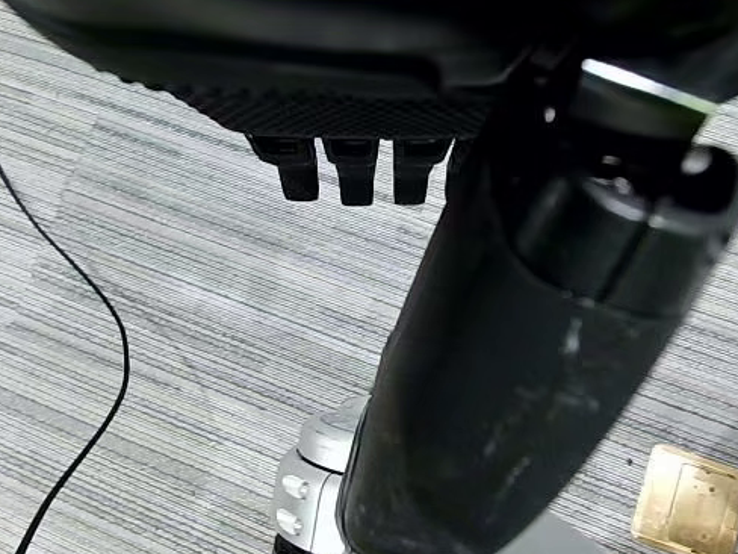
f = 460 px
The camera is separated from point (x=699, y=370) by 547 mm.
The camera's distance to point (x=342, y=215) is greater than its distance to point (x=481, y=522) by 556 mm.
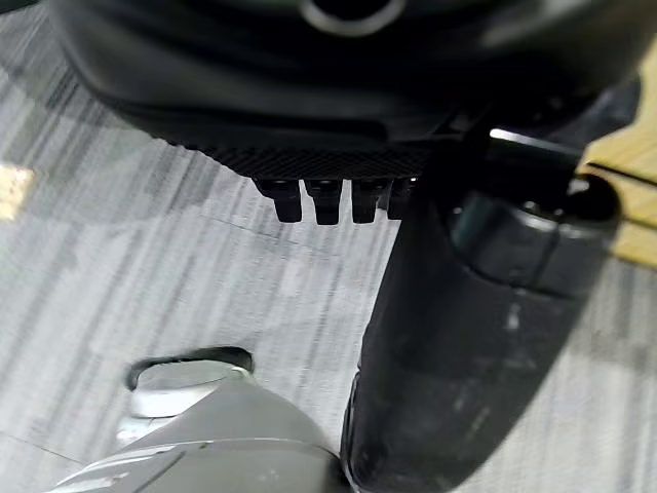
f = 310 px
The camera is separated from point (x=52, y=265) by 618 mm.
